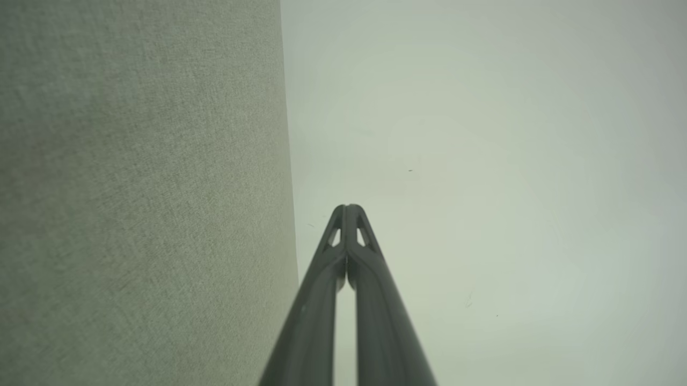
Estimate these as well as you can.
- Let me know the depth of point (514, 164). Report lengths in meters.
- approximately 0.552 m
- Give me the range from the camera to point (322, 197). Report lengths in meters.
- approximately 0.634 m
- Compute the depth of point (93, 198) in camera coordinates. Report lengths in meters.
- approximately 0.103 m
- What is the true 3D distance from point (587, 134) to point (322, 197)? Report lengths in meters.
- approximately 0.584 m
- which is deeper point (509, 62) or point (523, 198)
- point (523, 198)
- How far is point (587, 134) from me, looking through this camera? Report lengths in meters.
- approximately 0.513 m
